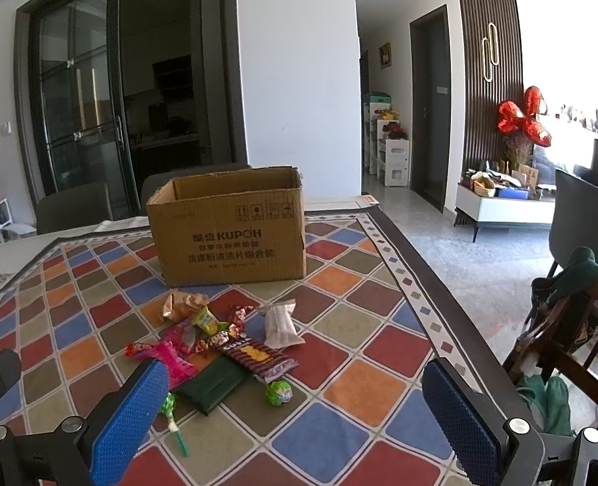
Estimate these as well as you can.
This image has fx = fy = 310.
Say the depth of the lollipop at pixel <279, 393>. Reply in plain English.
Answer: Roughly 10.4 inches from the viewpoint.
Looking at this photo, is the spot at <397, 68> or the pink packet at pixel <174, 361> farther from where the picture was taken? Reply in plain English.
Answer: The spot at <397, 68> is further.
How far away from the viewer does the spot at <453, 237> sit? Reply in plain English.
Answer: Close to 91.0 inches.
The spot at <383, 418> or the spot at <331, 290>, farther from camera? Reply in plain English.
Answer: The more distant is the spot at <331, 290>.
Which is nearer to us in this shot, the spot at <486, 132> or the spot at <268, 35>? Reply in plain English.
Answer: Should be the spot at <268, 35>.
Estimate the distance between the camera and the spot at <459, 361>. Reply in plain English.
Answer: I'd estimate 12.0 inches.
